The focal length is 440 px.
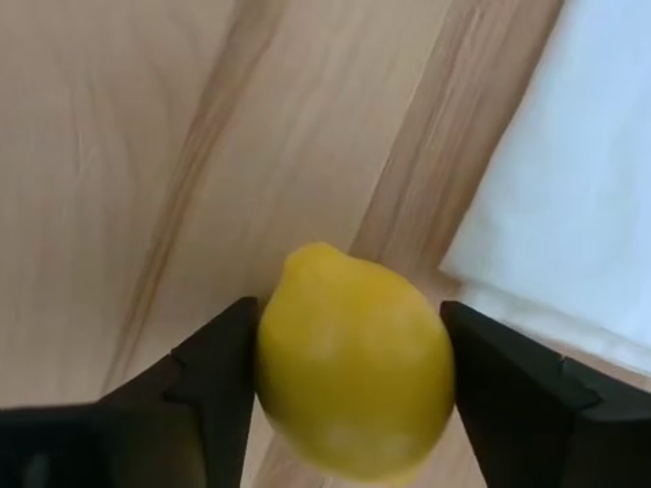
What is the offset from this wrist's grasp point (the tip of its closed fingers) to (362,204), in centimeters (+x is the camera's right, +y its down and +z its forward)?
(0.1, -3.1, 0.5)

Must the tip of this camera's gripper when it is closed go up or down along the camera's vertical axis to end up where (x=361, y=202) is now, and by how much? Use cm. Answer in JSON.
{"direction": "up", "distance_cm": 3.1}

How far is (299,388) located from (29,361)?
65 millimetres

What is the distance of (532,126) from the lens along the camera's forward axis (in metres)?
0.120

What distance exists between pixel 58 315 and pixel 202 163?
4.8 centimetres

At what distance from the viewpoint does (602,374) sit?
0.069 m

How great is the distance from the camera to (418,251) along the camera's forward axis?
0.124 meters

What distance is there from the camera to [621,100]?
127 mm

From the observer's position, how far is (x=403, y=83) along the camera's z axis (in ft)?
0.361

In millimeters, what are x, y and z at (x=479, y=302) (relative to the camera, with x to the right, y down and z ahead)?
(46, 18, 132)

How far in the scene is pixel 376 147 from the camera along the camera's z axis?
0.112 metres

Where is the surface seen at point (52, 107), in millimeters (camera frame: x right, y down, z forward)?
(-55, -28, 88)

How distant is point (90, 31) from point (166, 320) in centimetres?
6.5

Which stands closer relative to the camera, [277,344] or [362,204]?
[277,344]

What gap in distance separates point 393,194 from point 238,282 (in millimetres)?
47

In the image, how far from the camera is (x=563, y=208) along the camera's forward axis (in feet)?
0.429

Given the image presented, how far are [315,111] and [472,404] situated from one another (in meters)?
0.074

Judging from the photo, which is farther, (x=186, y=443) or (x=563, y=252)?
(x=563, y=252)

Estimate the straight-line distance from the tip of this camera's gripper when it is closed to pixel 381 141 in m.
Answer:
0.047

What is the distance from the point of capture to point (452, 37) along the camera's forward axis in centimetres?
11.1

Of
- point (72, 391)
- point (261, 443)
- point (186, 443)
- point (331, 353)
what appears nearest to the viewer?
point (186, 443)

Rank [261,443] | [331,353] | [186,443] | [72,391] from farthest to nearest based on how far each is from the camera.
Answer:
1. [261,443]
2. [72,391]
3. [331,353]
4. [186,443]

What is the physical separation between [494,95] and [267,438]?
0.114 m

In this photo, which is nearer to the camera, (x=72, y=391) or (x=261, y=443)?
(x=72, y=391)

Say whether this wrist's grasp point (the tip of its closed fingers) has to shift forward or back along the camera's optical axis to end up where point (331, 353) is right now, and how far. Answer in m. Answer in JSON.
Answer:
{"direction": "back", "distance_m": 0.026}

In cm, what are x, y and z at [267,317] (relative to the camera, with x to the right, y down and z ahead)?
(-1.2, 1.5, 9.1)

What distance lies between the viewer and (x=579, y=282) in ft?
0.463
